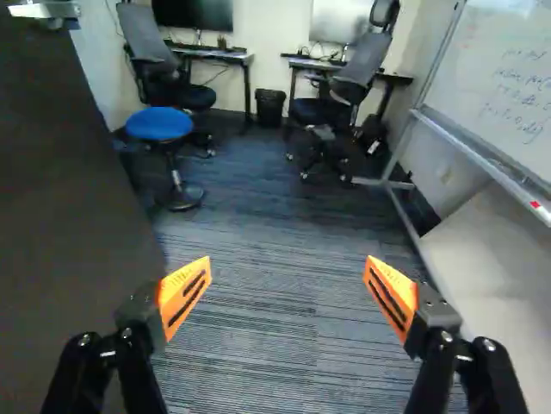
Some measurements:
Check if the bin at (x=270, y=107) is closer to camera than the blue stool at (x=159, y=124). (Y/N)
=> N
Check if the point at (x=426, y=374) is closer to camera than the whiteboard at (x=509, y=85). (Y/N)
=> Y
Check if the point at (x=71, y=248) is closer to camera than the point at (x=355, y=158). (Y/N)
=> Y
Check if the dark door at (x=70, y=216) is closer to camera than the point at (x=362, y=233). (Y/N)
=> Y
Check if the point at (x=404, y=272) is closer to camera than the point at (x=377, y=106). (Y/N)
=> Y
